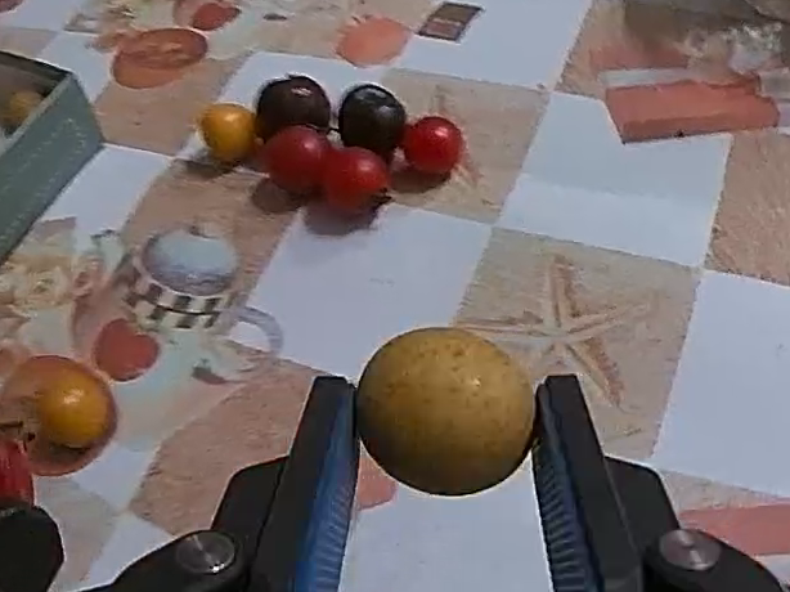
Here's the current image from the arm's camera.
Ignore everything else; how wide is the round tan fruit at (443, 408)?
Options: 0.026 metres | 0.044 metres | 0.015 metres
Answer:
0.026 metres
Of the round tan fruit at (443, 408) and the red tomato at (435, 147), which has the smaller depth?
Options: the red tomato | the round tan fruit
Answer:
the round tan fruit
